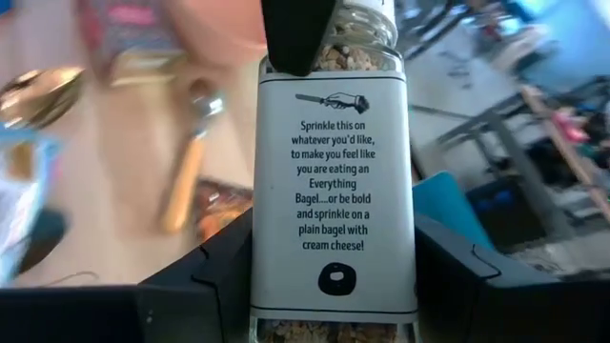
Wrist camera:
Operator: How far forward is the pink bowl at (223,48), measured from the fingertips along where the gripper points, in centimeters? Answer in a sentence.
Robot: Only counting the approach direction, the pink bowl at (223,48) is forward of the fingertip plane by 26.0 centimeters.
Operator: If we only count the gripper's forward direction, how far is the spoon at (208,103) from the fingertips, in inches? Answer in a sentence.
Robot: In the pointing direction, the distance still to close between the jaws and the spoon at (208,103) is 10.1 inches.
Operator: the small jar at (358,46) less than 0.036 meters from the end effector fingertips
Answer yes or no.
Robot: no
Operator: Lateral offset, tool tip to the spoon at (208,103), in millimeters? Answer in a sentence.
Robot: Compared with the fingertips, the spoon at (208,103) sits off to the side by 119 millimeters to the left.
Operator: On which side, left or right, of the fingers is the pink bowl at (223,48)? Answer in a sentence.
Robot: With respect to the fingers, the pink bowl at (223,48) is located on the left.
